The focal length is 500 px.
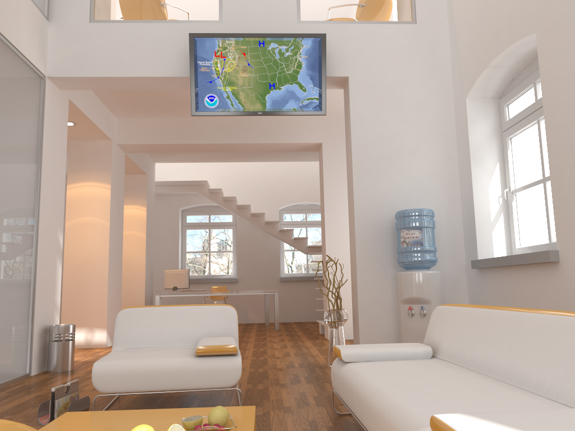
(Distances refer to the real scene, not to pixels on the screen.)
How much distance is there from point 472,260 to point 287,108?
2.38m

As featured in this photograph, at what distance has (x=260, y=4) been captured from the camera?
538cm

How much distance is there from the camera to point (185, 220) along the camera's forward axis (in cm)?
1174

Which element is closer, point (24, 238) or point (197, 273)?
point (24, 238)

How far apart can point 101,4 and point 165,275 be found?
5.38 metres

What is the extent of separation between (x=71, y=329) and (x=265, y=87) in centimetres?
315

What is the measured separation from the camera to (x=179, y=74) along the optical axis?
5.22 m

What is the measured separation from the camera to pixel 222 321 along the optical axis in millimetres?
3779

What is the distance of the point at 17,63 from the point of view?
458 centimetres

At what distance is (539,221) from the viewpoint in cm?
486

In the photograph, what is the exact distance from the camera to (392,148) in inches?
205

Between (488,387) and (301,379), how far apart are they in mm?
2456

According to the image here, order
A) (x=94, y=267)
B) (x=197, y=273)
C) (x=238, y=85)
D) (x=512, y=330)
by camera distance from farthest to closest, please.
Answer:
(x=197, y=273)
(x=94, y=267)
(x=238, y=85)
(x=512, y=330)

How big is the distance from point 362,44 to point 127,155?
4.56 m

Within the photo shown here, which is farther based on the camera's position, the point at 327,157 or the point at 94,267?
the point at 327,157

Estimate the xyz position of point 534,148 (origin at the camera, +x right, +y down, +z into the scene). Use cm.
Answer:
(246, -66, 496)

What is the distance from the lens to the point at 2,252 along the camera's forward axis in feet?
14.0

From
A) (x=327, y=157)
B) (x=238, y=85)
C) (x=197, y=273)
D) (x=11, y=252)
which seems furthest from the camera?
(x=197, y=273)

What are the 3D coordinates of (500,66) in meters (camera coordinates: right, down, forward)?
(1.93, -1.35, 4.52)

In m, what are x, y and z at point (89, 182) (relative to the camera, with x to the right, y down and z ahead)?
(-2.90, -0.48, 7.27)

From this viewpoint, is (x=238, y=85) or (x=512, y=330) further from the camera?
(x=238, y=85)

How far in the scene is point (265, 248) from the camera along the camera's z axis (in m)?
11.4

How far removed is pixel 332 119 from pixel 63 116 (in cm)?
392
